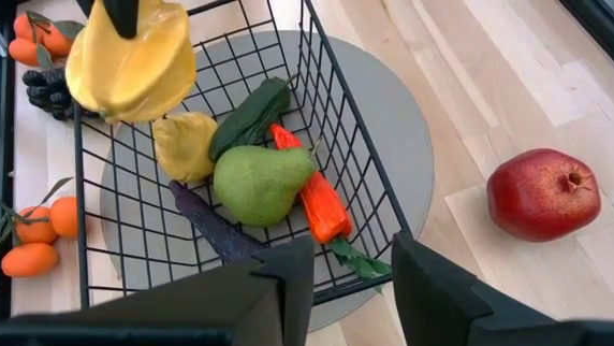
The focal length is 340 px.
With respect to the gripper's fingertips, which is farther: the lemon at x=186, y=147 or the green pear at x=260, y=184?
the lemon
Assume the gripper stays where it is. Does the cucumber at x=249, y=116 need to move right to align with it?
yes
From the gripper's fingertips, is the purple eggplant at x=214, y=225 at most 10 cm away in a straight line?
no
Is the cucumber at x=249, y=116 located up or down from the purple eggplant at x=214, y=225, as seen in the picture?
up
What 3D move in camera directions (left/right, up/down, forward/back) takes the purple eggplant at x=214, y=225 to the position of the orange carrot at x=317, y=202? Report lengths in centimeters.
10.1 cm right, then 2.3 cm up, then 1.5 cm back
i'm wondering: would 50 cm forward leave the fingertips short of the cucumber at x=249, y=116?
no
